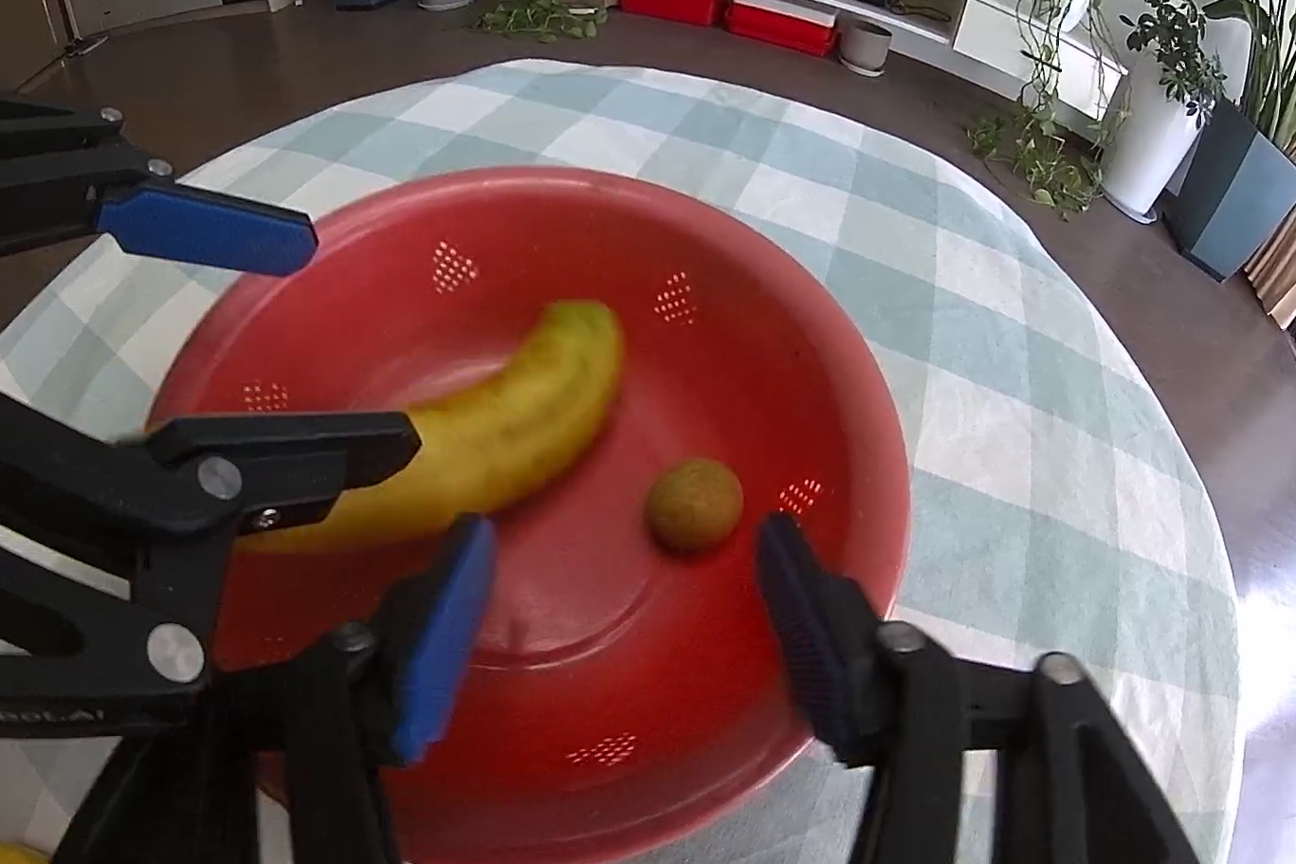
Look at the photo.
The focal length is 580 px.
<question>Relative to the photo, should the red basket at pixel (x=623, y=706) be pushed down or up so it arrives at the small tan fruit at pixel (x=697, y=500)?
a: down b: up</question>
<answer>b: up</answer>
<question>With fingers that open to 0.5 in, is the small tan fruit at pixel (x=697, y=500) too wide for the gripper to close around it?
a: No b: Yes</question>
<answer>b: Yes</answer>
